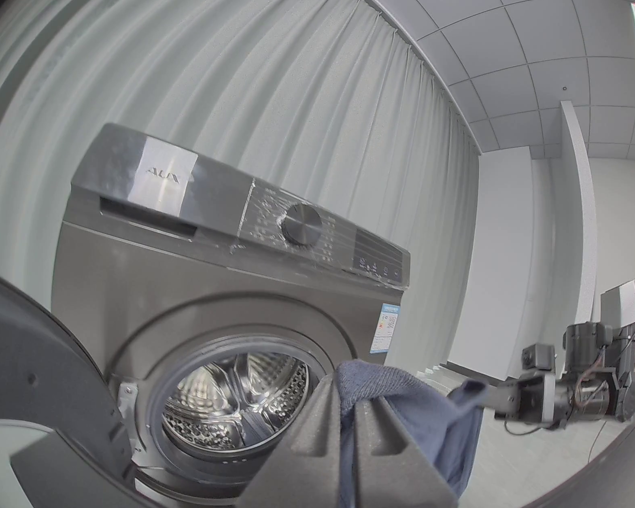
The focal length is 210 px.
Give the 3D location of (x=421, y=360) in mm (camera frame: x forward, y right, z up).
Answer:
(1668, 952, -1002)

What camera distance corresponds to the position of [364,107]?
3.611 ft

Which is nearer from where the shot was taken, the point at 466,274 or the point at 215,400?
the point at 215,400

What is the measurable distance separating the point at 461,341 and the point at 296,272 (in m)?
2.548

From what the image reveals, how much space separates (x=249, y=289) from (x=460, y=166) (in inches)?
98.20

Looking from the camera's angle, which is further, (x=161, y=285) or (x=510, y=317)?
(x=510, y=317)

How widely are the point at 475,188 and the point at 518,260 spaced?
1.041 metres

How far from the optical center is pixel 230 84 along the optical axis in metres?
0.713

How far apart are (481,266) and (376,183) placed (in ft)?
6.056

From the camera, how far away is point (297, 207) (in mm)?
288

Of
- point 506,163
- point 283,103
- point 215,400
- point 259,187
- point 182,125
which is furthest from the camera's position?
point 506,163

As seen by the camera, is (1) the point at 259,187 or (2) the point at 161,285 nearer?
(2) the point at 161,285

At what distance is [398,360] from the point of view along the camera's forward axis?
146.4 cm

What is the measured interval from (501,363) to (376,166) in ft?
7.635

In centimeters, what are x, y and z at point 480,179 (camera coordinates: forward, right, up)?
(221.1, 212.7, 102.3)

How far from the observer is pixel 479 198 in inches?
85.84

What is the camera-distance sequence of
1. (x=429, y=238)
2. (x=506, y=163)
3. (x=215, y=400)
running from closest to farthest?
(x=215, y=400) → (x=429, y=238) → (x=506, y=163)

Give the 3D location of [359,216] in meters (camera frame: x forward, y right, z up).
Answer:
(1.118, 0.225, 0.204)

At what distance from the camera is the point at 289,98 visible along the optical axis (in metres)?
0.865

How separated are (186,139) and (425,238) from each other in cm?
158.5

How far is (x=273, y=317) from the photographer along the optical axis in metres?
0.300

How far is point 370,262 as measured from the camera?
1.233ft

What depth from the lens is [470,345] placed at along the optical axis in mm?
1864
